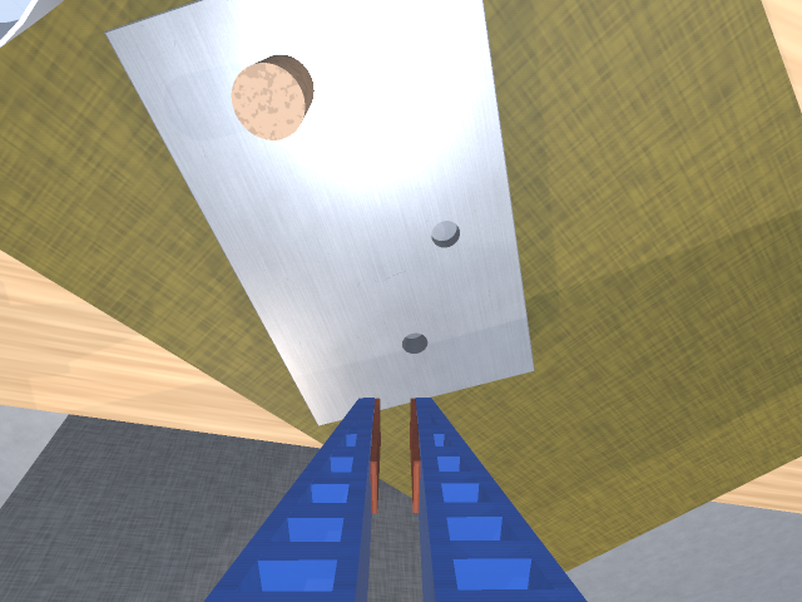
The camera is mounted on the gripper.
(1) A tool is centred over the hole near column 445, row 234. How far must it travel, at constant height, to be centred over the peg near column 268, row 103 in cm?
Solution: 8.0
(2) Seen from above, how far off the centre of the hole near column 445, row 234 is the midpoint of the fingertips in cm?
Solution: 2.8
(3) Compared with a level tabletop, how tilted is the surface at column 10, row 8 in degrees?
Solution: 0
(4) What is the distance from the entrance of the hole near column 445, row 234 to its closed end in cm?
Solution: 0.7
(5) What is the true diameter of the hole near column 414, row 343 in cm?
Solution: 1.2
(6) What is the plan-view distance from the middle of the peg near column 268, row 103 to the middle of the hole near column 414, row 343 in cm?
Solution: 12.1
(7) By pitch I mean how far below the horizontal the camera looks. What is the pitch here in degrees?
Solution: 57
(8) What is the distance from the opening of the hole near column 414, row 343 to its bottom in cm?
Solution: 1.2
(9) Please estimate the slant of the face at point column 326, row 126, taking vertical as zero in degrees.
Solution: 90
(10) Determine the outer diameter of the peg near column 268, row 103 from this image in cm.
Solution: 2.0
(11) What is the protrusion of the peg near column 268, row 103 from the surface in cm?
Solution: 3.2
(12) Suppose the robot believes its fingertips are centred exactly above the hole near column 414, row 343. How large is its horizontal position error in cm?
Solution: 5.6
